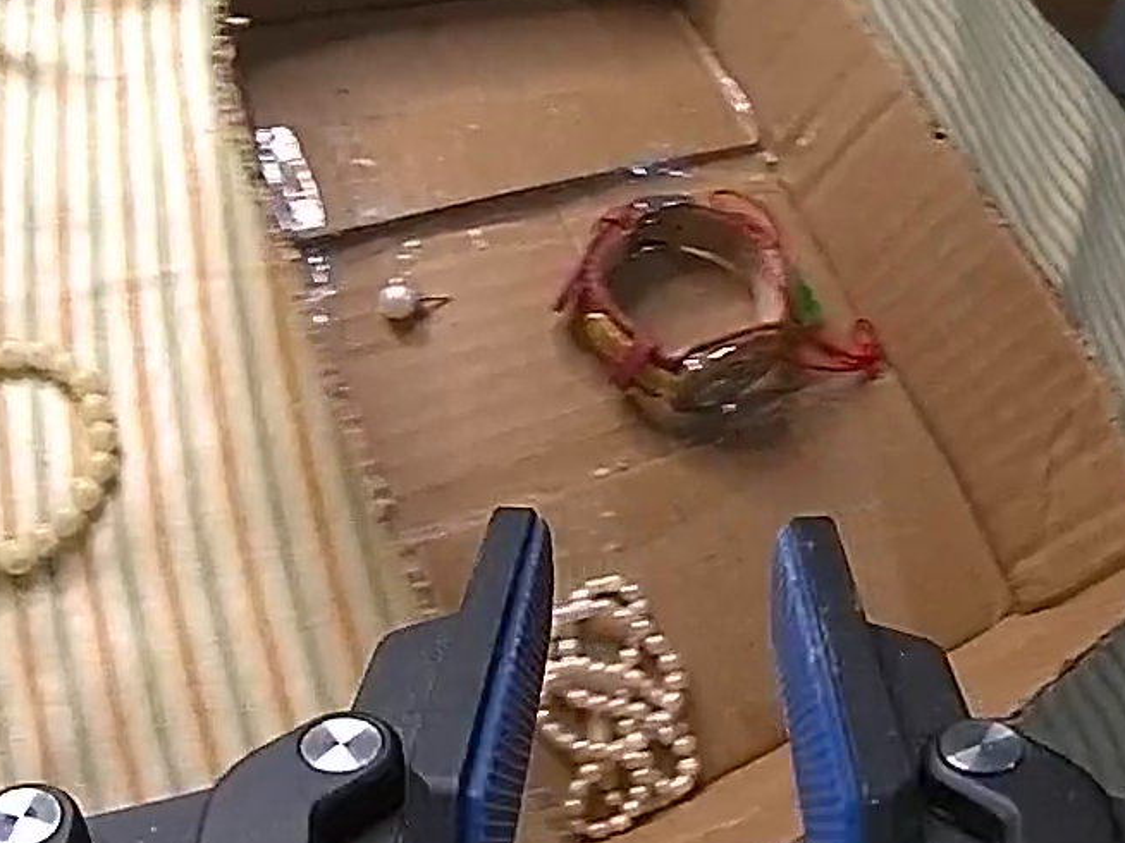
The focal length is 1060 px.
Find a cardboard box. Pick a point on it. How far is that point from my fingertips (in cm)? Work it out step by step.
Where the fingertips would meet: at (653, 552), depth ≈ 13.1 cm
Cardboard box: at (503, 40), depth ≈ 32.5 cm
Forward = object depth - fingertip depth = 32.5 - 13.1 = 19.4 cm
Right of the fingertips ≈ -4.7 cm
Down from the fingertips ≈ -10.8 cm
Total distance = √(forward² + right² + down²) = √(19.4² + (-4.7)² + (-10.8)²) = 22.7 cm
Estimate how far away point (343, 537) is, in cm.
23.2
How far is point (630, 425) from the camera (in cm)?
27.0
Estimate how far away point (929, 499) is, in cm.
28.7
